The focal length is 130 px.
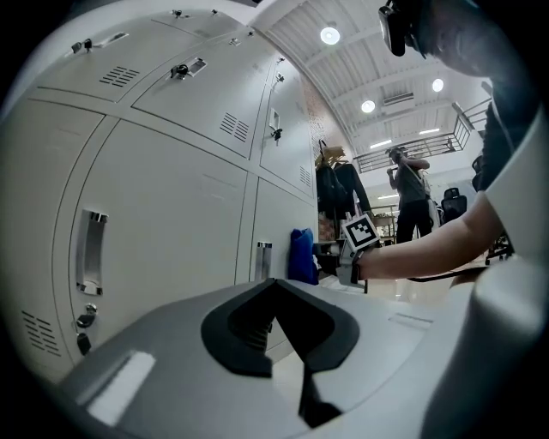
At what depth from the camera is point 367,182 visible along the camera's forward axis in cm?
392.1

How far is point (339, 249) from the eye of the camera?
28.1 centimetres

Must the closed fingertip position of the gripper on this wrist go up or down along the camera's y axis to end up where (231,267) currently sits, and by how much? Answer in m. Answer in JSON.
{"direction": "down", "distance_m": 0.034}

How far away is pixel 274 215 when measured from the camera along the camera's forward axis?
0.312 meters

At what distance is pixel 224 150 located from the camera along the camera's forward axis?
0.233m

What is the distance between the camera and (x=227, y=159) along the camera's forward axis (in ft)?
0.776

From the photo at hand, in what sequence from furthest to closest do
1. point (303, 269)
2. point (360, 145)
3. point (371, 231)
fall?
1. point (360, 145)
2. point (303, 269)
3. point (371, 231)

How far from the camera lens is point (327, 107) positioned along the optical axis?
3.254 metres

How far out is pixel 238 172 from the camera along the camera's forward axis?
253mm

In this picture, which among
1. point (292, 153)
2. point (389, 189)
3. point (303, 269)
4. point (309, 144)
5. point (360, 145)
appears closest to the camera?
point (303, 269)

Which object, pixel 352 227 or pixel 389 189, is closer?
pixel 352 227

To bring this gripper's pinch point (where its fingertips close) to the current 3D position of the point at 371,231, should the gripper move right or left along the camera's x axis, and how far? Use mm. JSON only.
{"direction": "right", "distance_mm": 201}

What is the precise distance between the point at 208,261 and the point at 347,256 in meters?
0.273

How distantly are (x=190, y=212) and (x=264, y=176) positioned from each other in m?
0.189

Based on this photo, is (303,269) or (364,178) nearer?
(303,269)

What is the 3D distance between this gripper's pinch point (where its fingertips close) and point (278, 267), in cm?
19.6

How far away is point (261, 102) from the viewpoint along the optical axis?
13.39 inches

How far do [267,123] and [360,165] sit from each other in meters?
5.352

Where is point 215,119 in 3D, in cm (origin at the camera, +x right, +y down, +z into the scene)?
(-12.6, -21.2, 22.2)

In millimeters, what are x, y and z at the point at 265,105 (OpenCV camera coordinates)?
(-32, -385, 354)

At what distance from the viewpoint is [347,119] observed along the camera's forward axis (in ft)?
11.042

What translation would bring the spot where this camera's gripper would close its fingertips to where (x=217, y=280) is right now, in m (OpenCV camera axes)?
(-0.103, 0.050, 0.082)

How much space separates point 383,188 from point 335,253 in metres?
4.870

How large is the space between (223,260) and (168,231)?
98mm

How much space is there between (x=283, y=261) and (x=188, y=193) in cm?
25.3

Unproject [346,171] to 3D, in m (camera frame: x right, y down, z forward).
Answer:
(0.822, -0.541, 1.338)

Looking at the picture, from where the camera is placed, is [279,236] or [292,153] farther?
[292,153]
